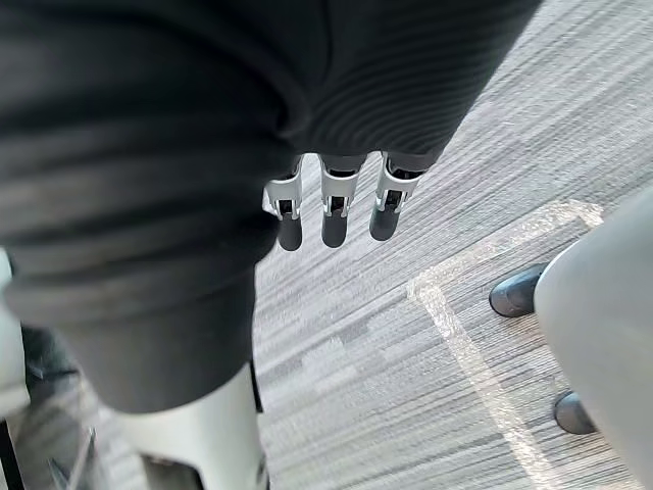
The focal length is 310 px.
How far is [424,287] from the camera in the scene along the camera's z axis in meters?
0.561

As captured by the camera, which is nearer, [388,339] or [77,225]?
[77,225]

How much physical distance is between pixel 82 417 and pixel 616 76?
5.208ft

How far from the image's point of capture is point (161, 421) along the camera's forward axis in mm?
67

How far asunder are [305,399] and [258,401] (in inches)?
24.81

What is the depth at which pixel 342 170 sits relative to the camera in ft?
0.393

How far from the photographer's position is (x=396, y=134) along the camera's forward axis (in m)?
0.070

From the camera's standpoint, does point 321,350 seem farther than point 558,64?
Yes

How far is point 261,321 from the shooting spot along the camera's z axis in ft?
2.395

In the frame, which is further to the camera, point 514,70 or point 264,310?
point 264,310

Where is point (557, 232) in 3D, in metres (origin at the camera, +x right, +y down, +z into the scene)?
(0.370, -0.041, 0.474)

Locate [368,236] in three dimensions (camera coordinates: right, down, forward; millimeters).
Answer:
(101, -44, 609)

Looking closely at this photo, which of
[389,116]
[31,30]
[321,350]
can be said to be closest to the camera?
[31,30]

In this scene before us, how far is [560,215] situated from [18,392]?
1.394 meters

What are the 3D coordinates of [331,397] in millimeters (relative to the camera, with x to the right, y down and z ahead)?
(28, 292, 649)

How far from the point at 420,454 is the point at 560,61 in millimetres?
697

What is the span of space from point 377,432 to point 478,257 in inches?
15.09

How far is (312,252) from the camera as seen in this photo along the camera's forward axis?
0.666 m

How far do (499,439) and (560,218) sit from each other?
370 millimetres

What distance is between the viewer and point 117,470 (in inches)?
37.68

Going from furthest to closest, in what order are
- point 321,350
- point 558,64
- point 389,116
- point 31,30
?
1. point 321,350
2. point 558,64
3. point 389,116
4. point 31,30

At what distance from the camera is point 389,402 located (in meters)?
0.591

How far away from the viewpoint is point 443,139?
80 millimetres
